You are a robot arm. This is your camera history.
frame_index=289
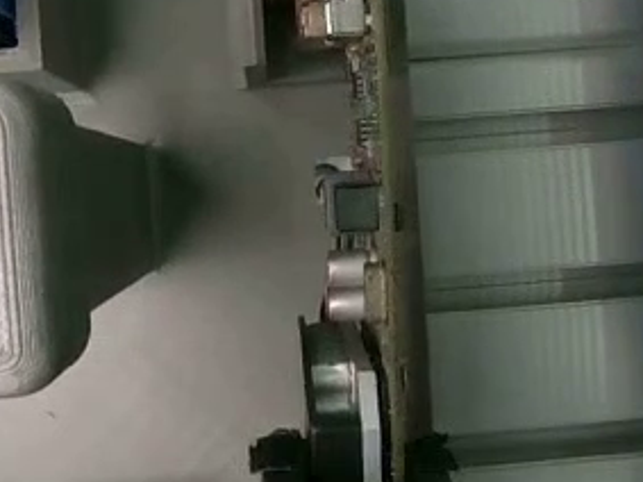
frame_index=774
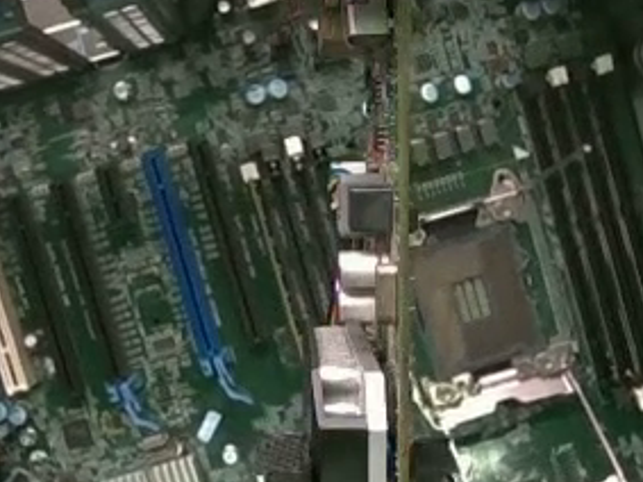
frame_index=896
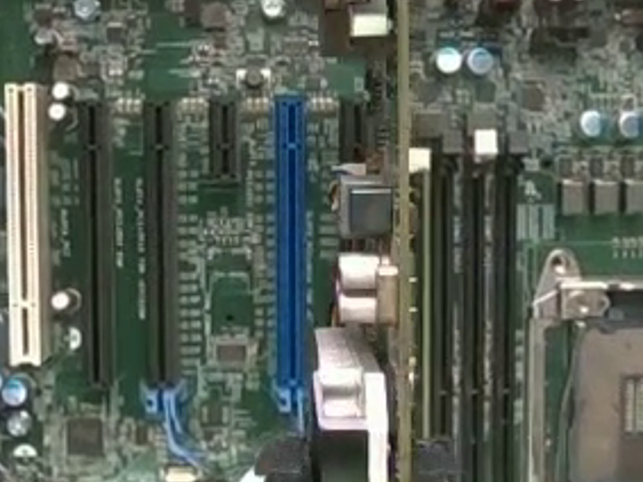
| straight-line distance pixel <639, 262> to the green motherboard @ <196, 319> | 5.7 inches |
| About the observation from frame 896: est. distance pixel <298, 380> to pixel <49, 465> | 3.3 inches |
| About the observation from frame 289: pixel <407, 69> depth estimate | 8.6 inches |
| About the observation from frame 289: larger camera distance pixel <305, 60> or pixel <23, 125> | Pixel <305, 60> |
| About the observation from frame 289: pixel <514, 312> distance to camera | 8.9 inches |
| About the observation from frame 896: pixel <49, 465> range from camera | 11.3 inches |
